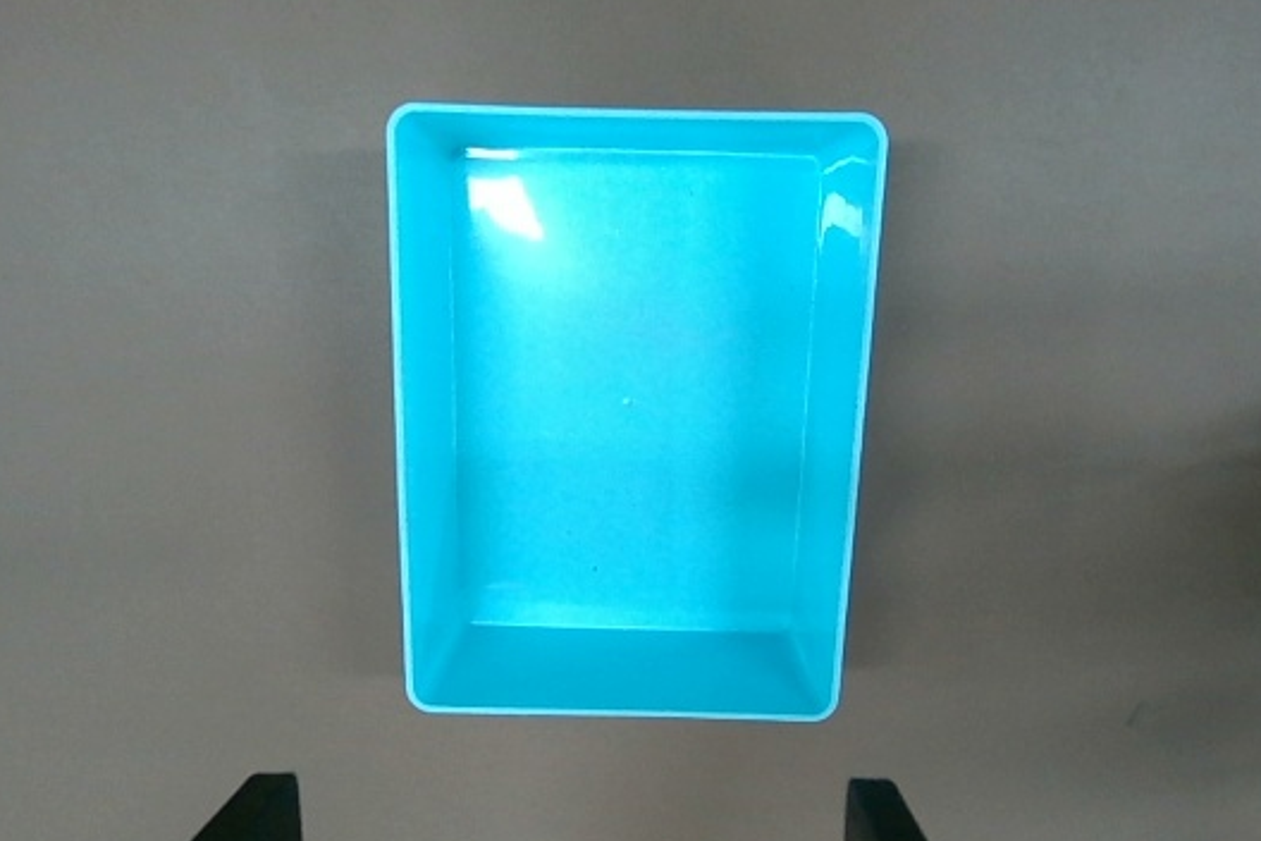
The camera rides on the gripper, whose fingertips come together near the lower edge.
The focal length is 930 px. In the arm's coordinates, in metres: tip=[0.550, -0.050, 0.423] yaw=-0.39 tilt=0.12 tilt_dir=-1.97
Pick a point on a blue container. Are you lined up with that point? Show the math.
Blue container: at (636, 118)
Spot straight below the gripper: (614, 437)
Error right in the picture ≈ 0.016 m
Error up in the picture ≈ 0.174 m
Picture right, in the arm's axes = (cos(yaw), sin(yaw)) = (cos(-0.39), sin(-0.39)) = (0.925, -0.380)
Picture up, in the arm's axes = (-sin(yaw), cos(yaw)) = (0.380, 0.925)
Move = error right × picture right + error up × picture up = 0.016 × (0.925, -0.380) + 0.174 × (0.380, 0.925) = (0.081, 0.155) m
Target = tip + move = (0.550, -0.050) + (0.081, 0.155) = (0.631, 0.105) m
Distance to move = √(0.081² + 0.155²) = 0.175 m
Lined up (within 0.02 m)? 0.175 ≥ 0.02, so no
